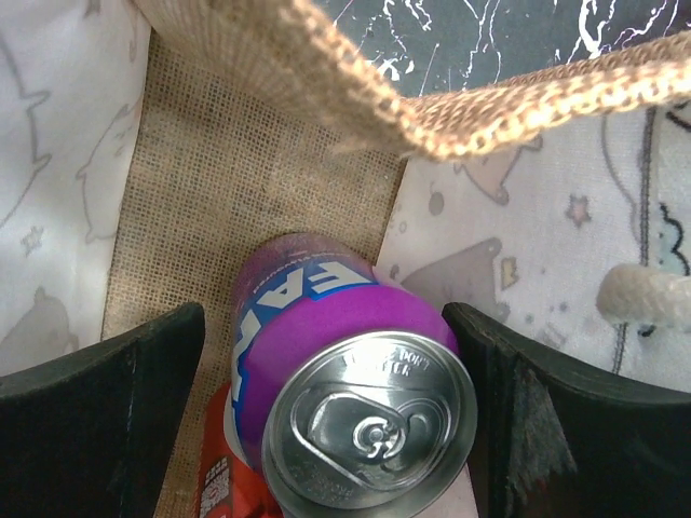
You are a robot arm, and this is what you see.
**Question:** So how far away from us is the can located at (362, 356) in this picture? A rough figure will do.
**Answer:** The distance between the lens and the can located at (362, 356) is 95 millimeters.

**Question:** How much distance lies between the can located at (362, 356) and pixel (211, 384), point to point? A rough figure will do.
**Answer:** The can located at (362, 356) and pixel (211, 384) are 134 millimeters apart.

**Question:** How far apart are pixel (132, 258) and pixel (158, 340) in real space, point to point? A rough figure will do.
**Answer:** A straight line from pixel (132, 258) to pixel (158, 340) would be 90 millimeters long.

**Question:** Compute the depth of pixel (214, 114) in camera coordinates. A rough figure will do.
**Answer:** The depth of pixel (214, 114) is 179 millimeters.

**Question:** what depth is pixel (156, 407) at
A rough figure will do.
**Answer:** Pixel (156, 407) appears at a camera distance of 108 millimeters.

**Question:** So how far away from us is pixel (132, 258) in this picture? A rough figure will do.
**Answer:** Pixel (132, 258) has a depth from the camera of 185 millimeters.

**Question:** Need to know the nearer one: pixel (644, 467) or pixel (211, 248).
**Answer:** Of pixel (211, 248) and pixel (644, 467), the one nearer the lens is pixel (644, 467).

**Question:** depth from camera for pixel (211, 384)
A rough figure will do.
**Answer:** Pixel (211, 384) is at a depth of 204 millimeters.

